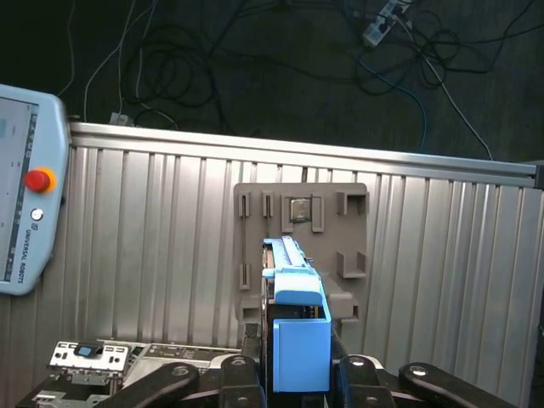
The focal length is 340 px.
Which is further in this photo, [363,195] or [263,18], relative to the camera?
[263,18]

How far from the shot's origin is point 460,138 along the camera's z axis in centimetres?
134.9

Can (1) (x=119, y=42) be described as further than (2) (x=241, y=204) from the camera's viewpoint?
Yes

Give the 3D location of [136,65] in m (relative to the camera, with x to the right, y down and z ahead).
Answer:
(-0.528, -0.561, 1.301)

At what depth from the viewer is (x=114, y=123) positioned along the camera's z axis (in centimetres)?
127.9

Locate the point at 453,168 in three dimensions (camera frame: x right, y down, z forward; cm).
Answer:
(29.0, -6.4, 53.3)

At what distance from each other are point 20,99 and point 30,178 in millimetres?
116

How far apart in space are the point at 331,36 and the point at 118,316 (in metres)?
1.239

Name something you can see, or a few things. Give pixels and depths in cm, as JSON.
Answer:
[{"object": "teach pendant", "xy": [25, 195], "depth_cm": 47.5}, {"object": "floor", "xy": [255, 63], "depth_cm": 130.0}, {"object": "grey fixture plate", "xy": [303, 229], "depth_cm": 52.1}, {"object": "disk", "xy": [299, 336], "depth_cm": 11.7}, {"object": "ribbed metal table", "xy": [153, 246], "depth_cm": 52.1}]

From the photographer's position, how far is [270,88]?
130.8cm

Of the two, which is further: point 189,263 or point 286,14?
point 286,14

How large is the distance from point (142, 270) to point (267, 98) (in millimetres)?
965

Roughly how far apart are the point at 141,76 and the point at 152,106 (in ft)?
0.404

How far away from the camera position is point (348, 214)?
0.521m

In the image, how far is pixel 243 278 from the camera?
506 mm

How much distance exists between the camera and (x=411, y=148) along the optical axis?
52.97 inches

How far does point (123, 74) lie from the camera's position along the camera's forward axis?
1.302m

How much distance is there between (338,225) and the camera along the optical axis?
0.522 m
